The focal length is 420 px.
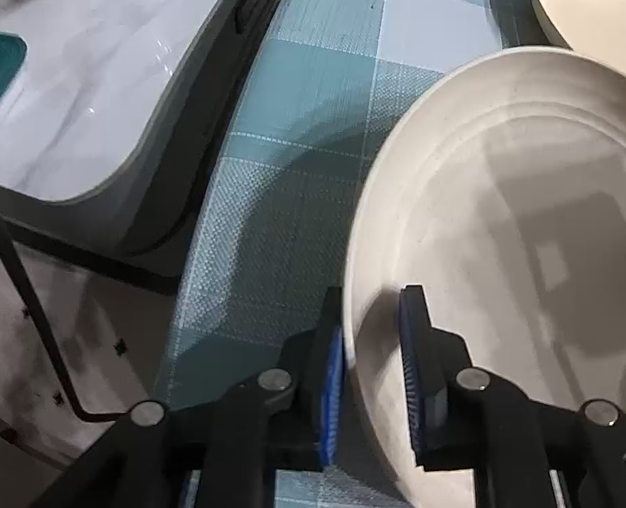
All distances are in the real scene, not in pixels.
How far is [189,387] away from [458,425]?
0.112 m

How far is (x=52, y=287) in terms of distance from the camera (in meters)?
0.602

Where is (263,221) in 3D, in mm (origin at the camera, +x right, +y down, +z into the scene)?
(-21, -13, 174)

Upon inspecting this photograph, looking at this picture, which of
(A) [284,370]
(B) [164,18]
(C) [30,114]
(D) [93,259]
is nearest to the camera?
(A) [284,370]

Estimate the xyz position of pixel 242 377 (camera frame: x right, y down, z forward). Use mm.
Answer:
(-28, 48, 155)

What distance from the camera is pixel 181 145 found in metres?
0.365

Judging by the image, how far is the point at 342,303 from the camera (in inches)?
4.20

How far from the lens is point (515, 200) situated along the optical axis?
150 millimetres

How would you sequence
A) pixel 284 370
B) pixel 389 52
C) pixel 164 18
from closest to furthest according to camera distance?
pixel 284 370, pixel 389 52, pixel 164 18

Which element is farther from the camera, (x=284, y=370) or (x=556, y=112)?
(x=556, y=112)

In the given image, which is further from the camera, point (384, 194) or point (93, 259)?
point (93, 259)

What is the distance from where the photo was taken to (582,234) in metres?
0.152

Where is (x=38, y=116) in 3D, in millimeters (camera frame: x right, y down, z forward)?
(-237, -102, 285)

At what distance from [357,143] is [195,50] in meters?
0.216

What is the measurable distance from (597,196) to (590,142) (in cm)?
2.5

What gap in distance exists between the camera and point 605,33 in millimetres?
218

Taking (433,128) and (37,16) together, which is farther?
(37,16)

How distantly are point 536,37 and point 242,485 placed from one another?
28.5cm

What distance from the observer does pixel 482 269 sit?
145 mm

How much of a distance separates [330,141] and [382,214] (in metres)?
0.072

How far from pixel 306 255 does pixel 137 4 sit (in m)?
0.325

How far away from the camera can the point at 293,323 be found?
0.162 m

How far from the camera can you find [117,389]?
57.0 centimetres
